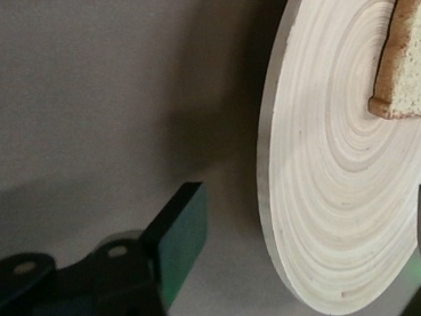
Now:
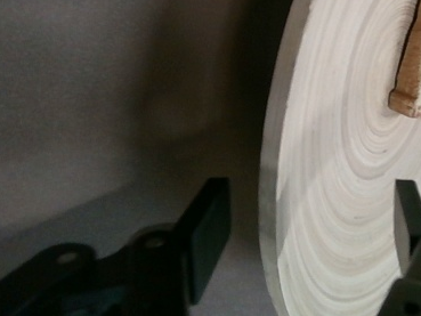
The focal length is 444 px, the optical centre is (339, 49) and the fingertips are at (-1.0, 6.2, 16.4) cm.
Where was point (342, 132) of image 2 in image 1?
[327, 133]
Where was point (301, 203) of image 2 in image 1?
[292, 186]
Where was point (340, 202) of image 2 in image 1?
[328, 190]
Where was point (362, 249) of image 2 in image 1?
[350, 230]
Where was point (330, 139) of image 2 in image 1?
[316, 139]
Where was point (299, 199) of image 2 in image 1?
[290, 183]
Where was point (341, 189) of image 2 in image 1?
[329, 180]
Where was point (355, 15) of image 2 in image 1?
[331, 39]
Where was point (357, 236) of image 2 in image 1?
[345, 219]
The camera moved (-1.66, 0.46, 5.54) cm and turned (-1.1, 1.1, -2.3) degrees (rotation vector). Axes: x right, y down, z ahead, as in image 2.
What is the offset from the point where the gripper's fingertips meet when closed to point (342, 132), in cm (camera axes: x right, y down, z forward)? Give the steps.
In image 1: (327, 133)
Lens distortion: small
Corrected for the turn = (327, 133) rotated by (1.1, -1.1, 2.3) degrees = (315, 124)
Parallax in x = 315 − 342 = -27 px
Pixels from centre = 315 − 339 = -24 px
Depth = (focal length × move right − pixels from centre × move ahead) / parallax = (444 × (-1.66) − (-24) × 5.54) / (-27) = (-737.04 − (-132.96)) / (-27) = -604.08 / (-27) = 22.4 cm
Right of the camera = (x − centre x) × depth / focal length = (342 − 339) × 22.4 / 444 = 0.2 cm
Down from the camera = (y − centre y) × depth / focal length = (132 − 49) × 22.4 / 444 = 4.2 cm
Offset = (right, down, depth) − fingertips = (0.2, 4.2, 22.4) − (-1.0, 6.2, 16.4) = (1.2, -2.0, 6.0) cm
If I closed now, would that point be between the fingertips? no
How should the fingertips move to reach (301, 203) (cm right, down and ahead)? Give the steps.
In image 1: (292, 186)
Lens distortion: small
Corrected for the turn = (292, 186) rotated by (1.1, -1.1, 2.3) degrees = (278, 175)
Parallax in y = 175 − 203 = -28 px
Pixels from centre = 175 − 49 = 126 px
Depth = (focal length × move down − pixels from centre × move ahead) / parallax = (444 × 0.46 − 126 × 5.54) / (-28) = (204.24 − 698.04) / (-28) = -493.8 / (-28) = 17.6 cm
Right of the camera = (x − centre x) × depth / focal length = (301 − 339) × 17.6 / 444 = -1.5 cm
Down from the camera = (y − centre y) × depth / focal length = (203 − 49) × 17.6 / 444 = 6.1 cm
Offset = (right, down, depth) − fingertips = (-1.5, 6.1, 17.6) − (-1.0, 6.2, 16.4) = (-0.5, -0.1, 1.2) cm
If I closed now, would that point be between the fingertips? maybe
